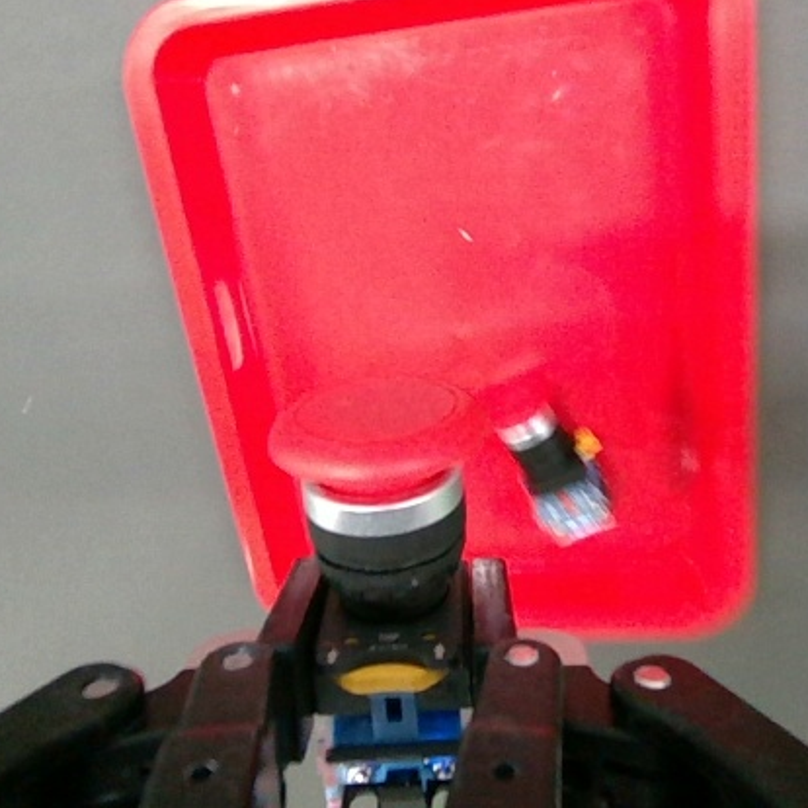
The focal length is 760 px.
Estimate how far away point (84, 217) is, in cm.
39.1
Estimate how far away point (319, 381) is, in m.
0.40
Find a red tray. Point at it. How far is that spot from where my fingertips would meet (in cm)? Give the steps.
Where the fingertips would meet: pixel (401, 633), depth ≈ 16.4 cm
Red tray: pixel (463, 164), depth ≈ 35.0 cm
Ahead = object depth - fingertip depth = 35.0 - 16.4 = 18.6 cm
Right of the fingertips ≈ 1.7 cm
Down from the fingertips ≈ -14.7 cm
Straight-line distance = √(ahead² + right² + down²) = √(18.6² + 1.7² + (-14.7)²) = 23.8 cm
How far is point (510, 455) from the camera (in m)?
0.40
